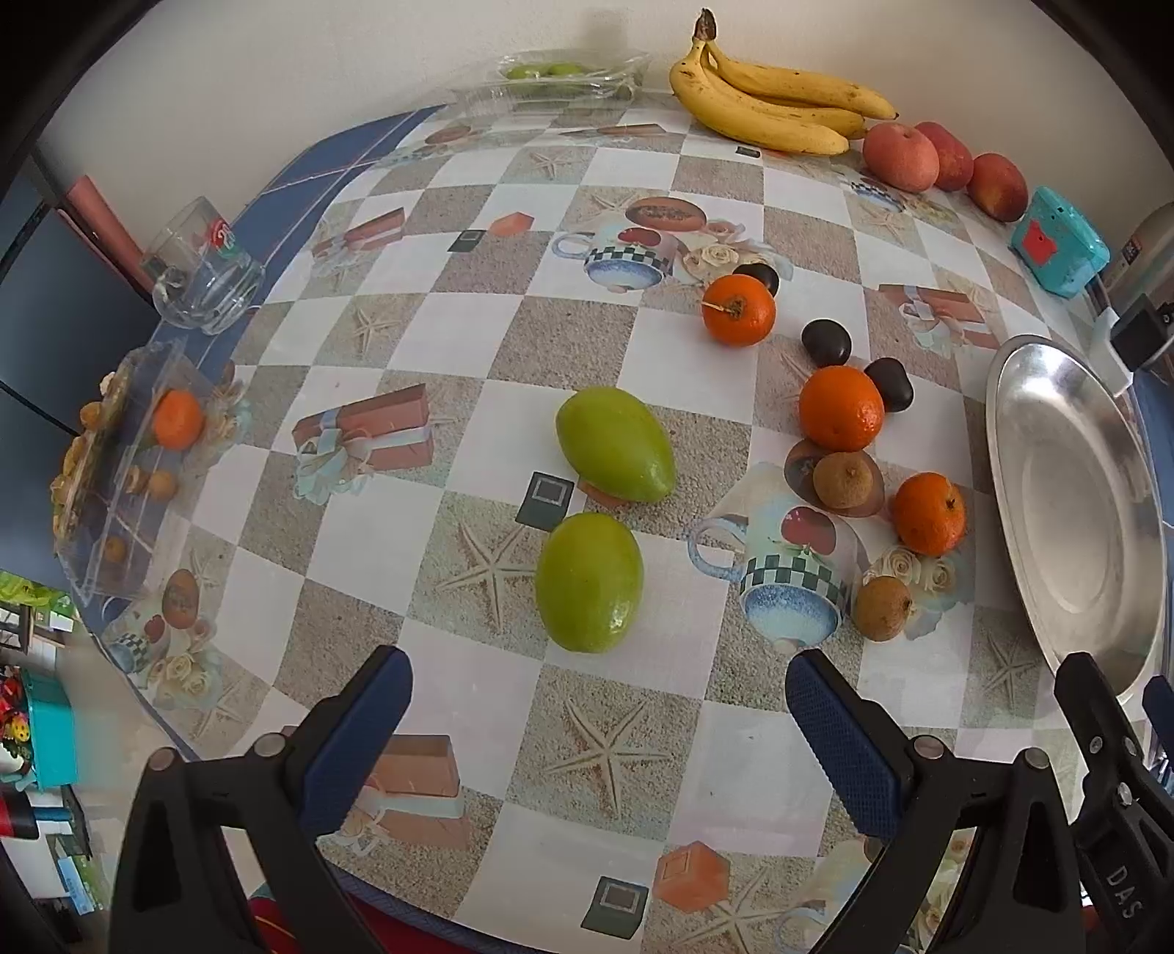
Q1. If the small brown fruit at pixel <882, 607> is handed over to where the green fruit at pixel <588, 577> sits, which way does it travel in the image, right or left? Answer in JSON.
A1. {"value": "left"}

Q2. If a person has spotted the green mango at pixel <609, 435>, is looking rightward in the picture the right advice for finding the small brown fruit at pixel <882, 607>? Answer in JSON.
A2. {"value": "yes"}

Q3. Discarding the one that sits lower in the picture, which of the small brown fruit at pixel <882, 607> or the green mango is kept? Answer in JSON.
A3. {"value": "the green mango"}

